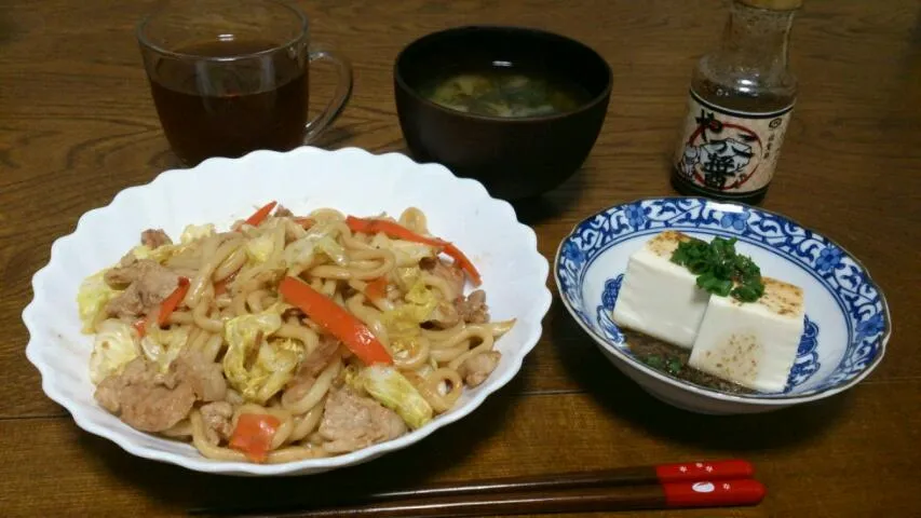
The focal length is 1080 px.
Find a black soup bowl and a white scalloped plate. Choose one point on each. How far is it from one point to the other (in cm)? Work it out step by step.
Black soup bowl: pixel (497, 136), depth ≈ 53.5 cm
White scalloped plate: pixel (299, 194), depth ≈ 55.9 cm
Difference across the image ≈ 10.5 cm
Depth difference = 55.9 - 53.5 = 2.4 cm
Total distance = √(difference across the image² + depth difference²) = √(10.5² + 2.4²) = 10.8 cm
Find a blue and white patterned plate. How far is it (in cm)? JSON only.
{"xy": [777, 256], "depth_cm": 53.5}
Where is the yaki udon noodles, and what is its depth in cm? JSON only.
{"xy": [288, 335], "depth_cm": 46.3}
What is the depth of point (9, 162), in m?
0.618
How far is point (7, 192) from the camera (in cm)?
59.0
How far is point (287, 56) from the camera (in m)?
0.566
